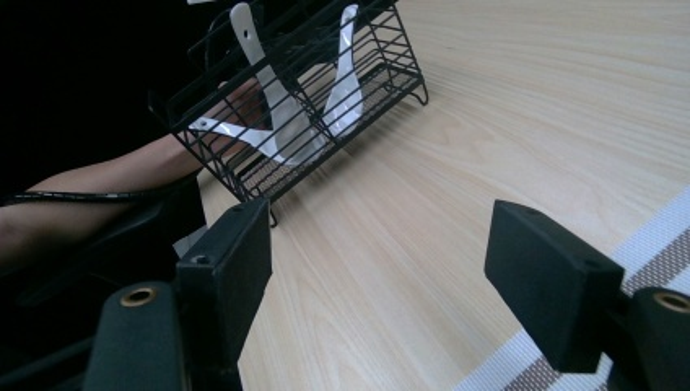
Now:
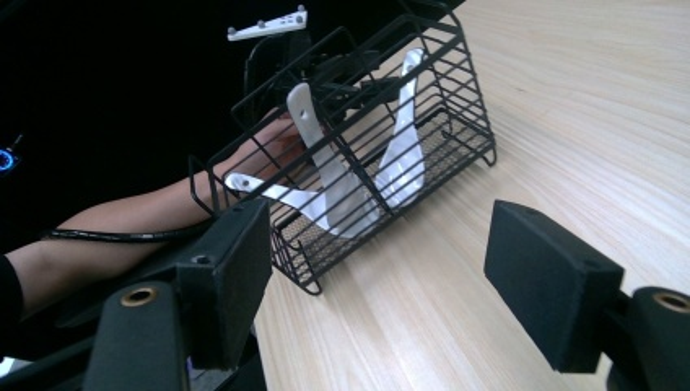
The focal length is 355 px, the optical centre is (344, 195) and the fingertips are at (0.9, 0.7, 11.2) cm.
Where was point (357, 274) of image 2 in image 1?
[307, 203]
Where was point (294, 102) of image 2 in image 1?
[236, 19]
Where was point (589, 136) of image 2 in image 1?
[508, 72]
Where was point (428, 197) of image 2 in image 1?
[368, 130]
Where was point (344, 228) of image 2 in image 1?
[289, 155]
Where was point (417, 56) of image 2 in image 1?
[353, 10]
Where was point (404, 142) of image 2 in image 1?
[347, 86]
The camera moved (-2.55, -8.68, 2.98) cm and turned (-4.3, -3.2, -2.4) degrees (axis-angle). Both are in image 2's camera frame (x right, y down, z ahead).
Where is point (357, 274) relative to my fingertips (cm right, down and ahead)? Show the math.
In image 1: (307, 203)
Lens distortion: small
Corrected for the turn = (307, 203) rotated by (4.3, 3.2, 2.4) degrees = (327, 175)
Parallax in y = 175 - 274 = -99 px
Pixels from centre = 175 - 195 = -20 px
Depth = (focal length * move down - pixels from centre * move ahead) / parallax = (355 * (-8.68) - (-20) * 2.98) / (-99) = (-3081.4 - (-59.6)) / (-99) = -3021.8 / (-99) = 30.5 cm
Right of the camera = (x - centre x) * depth / focal length = (357 - 344) * 30.5 / 355 = 1.1 cm
Down from the camera = (y - centre y) * depth / focal length = (274 - 195) * 30.5 / 355 = 6.8 cm
From the fingertips = (right, down, depth) - fingertips = (1.1, 6.8, 30.5) - (0.9, 0.7, 11.2) = (0.2, 6.1, 19.3) cm
Between the fingers? no
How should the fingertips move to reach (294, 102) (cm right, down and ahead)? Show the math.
In image 1: (236, 19)
Lens distortion: small
Corrected for the turn = (236, 19) rotated by (4.3, 3.2, 2.4) degrees = (261, -17)
Parallax in y = -17 - 102 = -119 px
Pixels from centre = -17 - 195 = -212 px
Depth = (focal length * move down - pixels from centre * move ahead) / parallax = (355 * (-8.68) - (-212) * 2.98) / (-119) = (-3081.4 - (-631.76)) / (-119) = -2449.64 / (-119) = 20.6 cm
Right of the camera = (x - centre x) * depth / focal length = (294 - 344) * 20.6 / 355 = -2.9 cm
Down from the camera = (y - centre y) * depth / focal length = (102 - 195) * 20.6 / 355 = -5.4 cm
From the fingertips = (right, down, depth) - fingertips = (-2.9, -5.4, 20.6) - (0.9, 0.7, 11.2) = (-3.8, -6.1, 9.4) cm
Between the fingers? no
